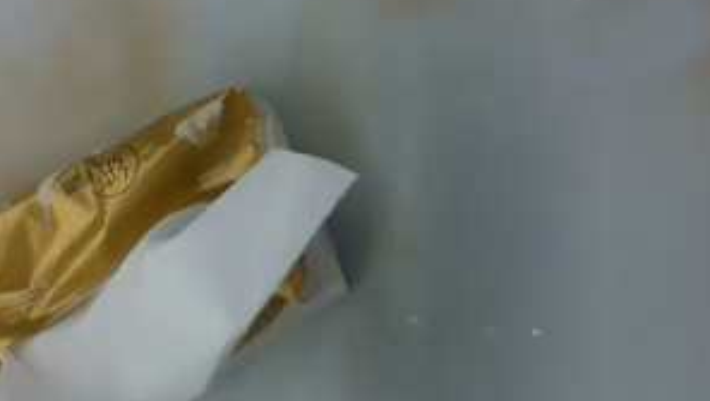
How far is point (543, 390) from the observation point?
17.39 inches

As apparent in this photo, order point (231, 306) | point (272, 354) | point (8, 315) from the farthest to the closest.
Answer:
point (272, 354)
point (8, 315)
point (231, 306)

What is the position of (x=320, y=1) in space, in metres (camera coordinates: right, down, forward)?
(-0.014, -0.079, 0.429)

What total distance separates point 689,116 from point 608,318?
0.086 meters

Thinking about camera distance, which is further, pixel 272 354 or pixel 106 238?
pixel 272 354

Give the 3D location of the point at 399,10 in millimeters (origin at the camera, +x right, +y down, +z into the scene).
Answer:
(17, -75, 434)

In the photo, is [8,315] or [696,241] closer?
[8,315]

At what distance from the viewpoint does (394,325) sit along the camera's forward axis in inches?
17.07

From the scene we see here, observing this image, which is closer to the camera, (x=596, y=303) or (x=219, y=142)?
(x=219, y=142)

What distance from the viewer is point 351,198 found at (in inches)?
16.98

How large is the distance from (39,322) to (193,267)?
93 mm

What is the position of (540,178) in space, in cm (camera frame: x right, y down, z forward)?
(7.3, -0.9, 44.1)

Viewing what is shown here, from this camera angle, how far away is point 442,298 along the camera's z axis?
436mm

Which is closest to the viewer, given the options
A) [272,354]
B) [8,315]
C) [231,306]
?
[231,306]

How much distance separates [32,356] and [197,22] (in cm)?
14.5

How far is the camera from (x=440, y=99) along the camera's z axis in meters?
0.436

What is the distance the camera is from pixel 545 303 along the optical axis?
442 millimetres

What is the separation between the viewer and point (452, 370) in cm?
43.7

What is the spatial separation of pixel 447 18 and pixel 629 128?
0.085 metres

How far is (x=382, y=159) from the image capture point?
433 millimetres

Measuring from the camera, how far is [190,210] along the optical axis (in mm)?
370

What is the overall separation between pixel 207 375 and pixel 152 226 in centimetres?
9.9
